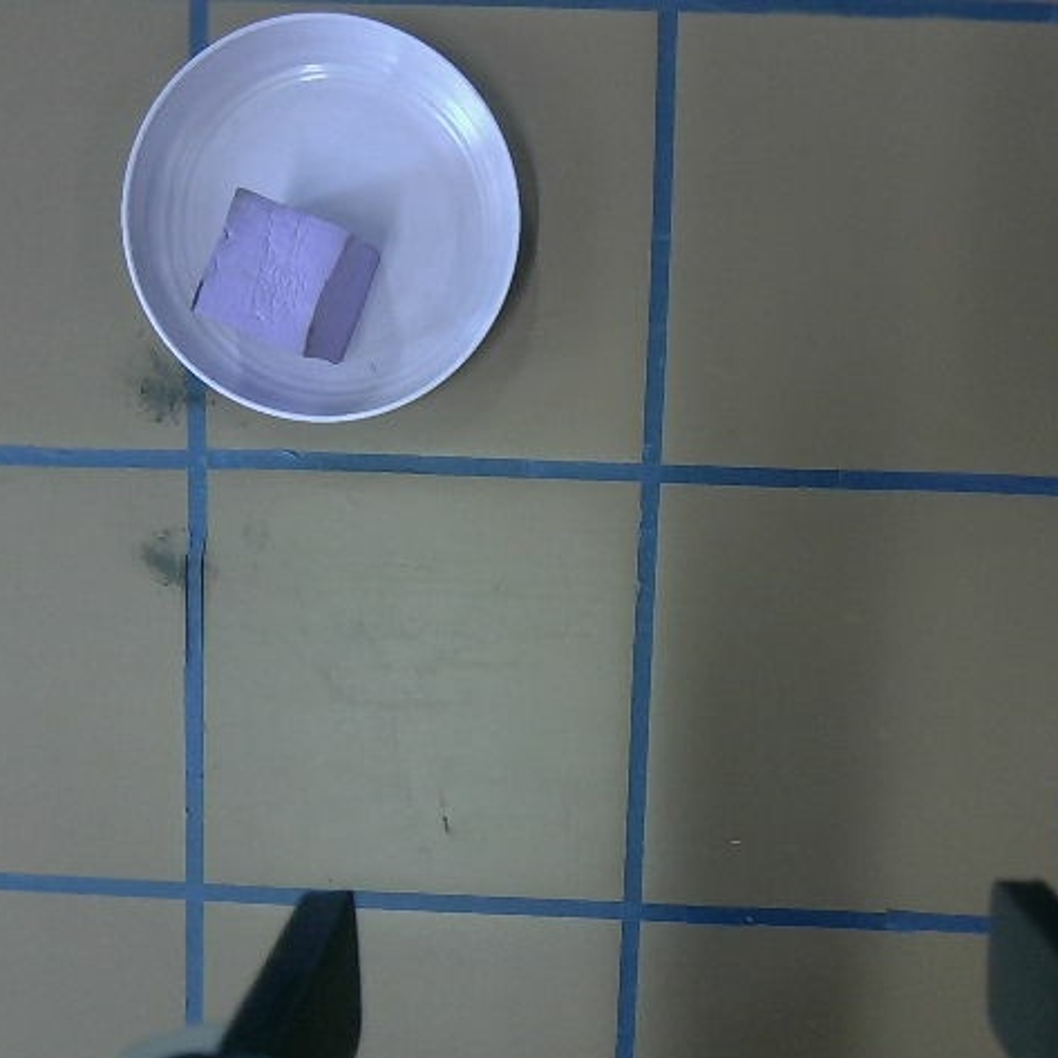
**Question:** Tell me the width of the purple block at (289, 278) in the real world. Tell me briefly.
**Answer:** Width-wise, the purple block at (289, 278) comes in at 7.4 cm.

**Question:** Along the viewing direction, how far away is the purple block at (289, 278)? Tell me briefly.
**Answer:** Looking through the camera, the purple block at (289, 278) is about 47.7 cm away.

